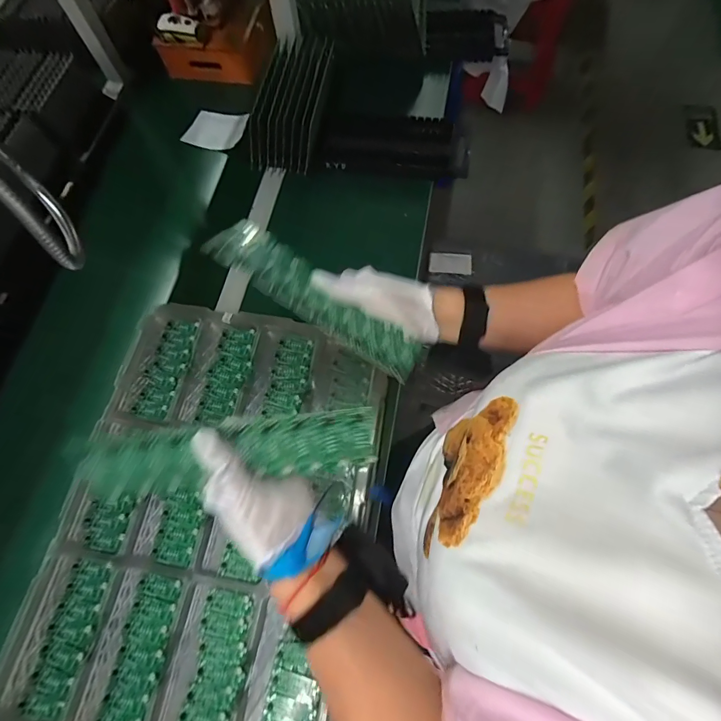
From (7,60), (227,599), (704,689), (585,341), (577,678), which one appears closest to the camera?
(704,689)

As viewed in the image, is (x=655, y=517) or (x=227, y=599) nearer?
(x=655, y=517)

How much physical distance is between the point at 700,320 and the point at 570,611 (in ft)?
0.514

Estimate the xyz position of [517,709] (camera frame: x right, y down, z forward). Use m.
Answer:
(0.068, 0.152, 0.164)

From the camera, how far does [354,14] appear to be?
29.34 inches

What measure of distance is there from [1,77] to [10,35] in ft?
0.301

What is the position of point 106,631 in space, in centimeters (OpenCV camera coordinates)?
(-31.7, 33.8, 47.2)

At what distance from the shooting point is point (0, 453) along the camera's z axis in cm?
69.9

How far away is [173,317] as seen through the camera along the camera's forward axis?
0.623 meters

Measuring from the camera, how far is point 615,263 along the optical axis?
1.053 ft

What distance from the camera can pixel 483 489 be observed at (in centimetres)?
21.9

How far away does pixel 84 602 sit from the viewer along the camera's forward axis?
0.480 meters

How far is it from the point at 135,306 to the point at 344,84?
2.322ft

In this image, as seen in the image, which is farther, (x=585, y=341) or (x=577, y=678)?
(x=585, y=341)

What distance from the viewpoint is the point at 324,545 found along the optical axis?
0.302m

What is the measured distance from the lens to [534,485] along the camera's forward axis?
20.2 cm

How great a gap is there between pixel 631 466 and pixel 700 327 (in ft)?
0.277

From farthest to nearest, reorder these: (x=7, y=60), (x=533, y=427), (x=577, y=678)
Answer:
(x=7, y=60) > (x=533, y=427) > (x=577, y=678)

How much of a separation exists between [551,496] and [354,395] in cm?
39.6

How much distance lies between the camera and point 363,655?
266mm

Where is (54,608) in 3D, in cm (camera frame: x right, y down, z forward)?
(-39.1, 31.6, 48.2)

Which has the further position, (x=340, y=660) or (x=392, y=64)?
(x=392, y=64)

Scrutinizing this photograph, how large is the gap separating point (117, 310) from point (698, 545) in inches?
39.10
